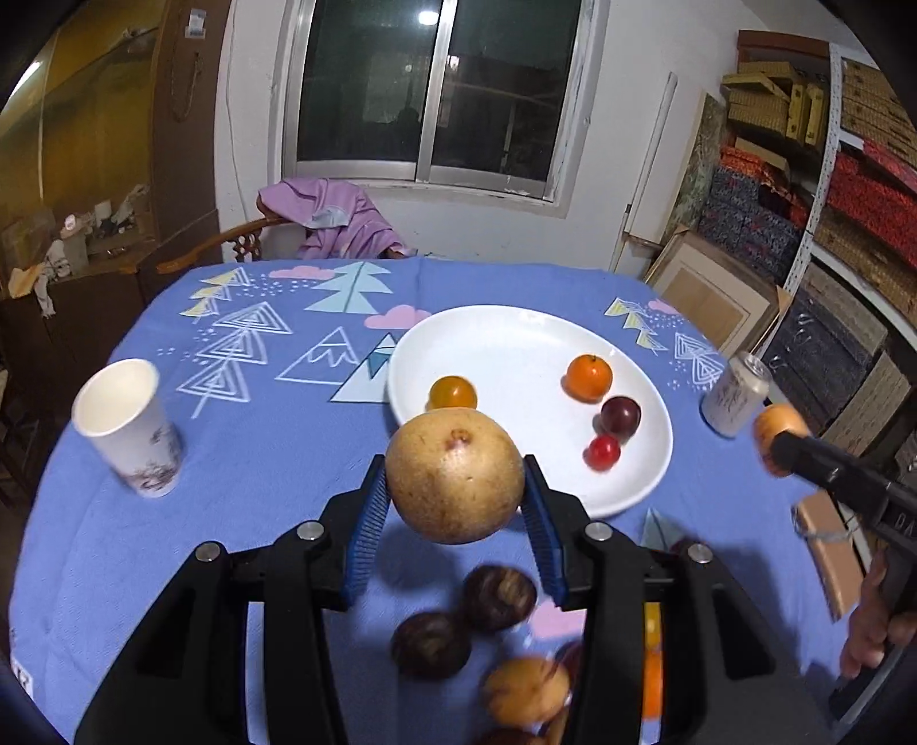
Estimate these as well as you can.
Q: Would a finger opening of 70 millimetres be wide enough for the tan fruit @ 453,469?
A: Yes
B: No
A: A: Yes
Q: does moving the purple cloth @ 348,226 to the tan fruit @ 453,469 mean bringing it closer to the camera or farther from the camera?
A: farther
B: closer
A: B: closer
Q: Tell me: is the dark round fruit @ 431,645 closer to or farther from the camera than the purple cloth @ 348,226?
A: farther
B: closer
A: B: closer
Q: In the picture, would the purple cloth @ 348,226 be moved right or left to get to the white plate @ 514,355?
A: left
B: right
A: B: right
